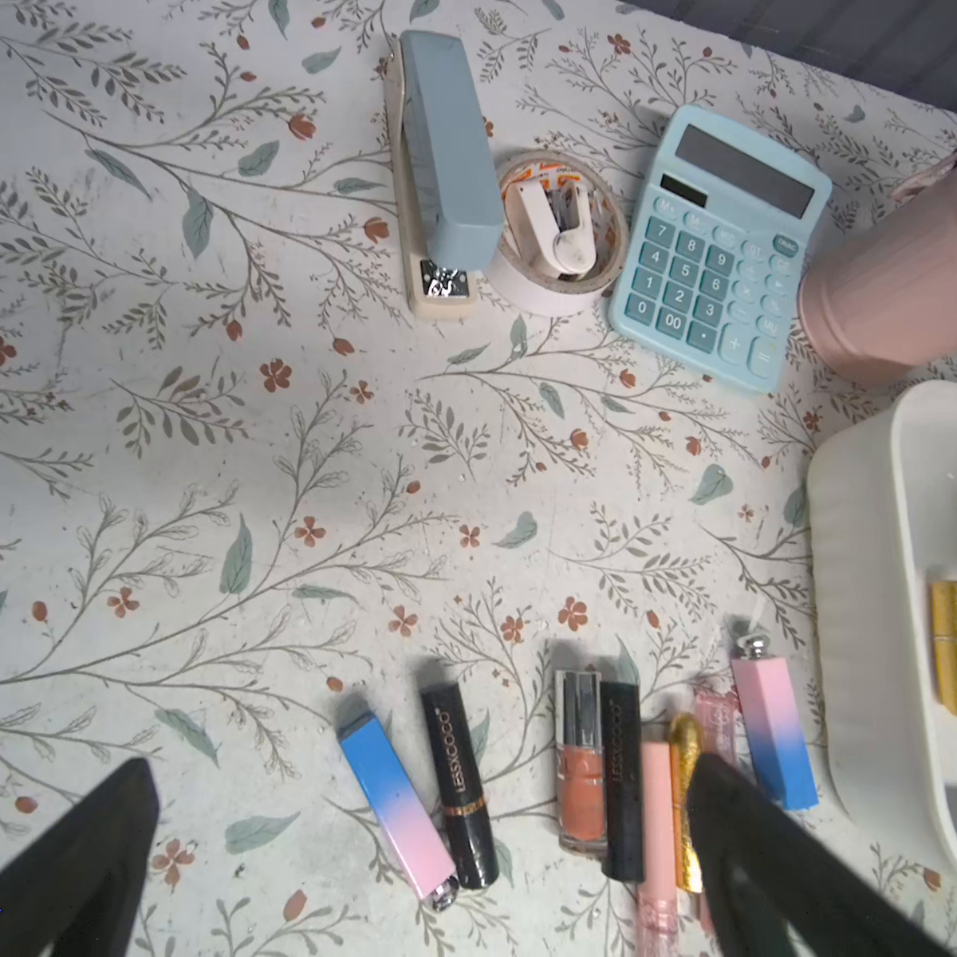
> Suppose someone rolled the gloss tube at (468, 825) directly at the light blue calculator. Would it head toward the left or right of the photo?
right
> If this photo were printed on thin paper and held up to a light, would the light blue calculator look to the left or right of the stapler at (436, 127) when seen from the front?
right
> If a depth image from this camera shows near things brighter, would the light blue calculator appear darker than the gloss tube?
yes
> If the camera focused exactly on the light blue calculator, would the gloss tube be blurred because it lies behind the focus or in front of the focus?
in front of the focus
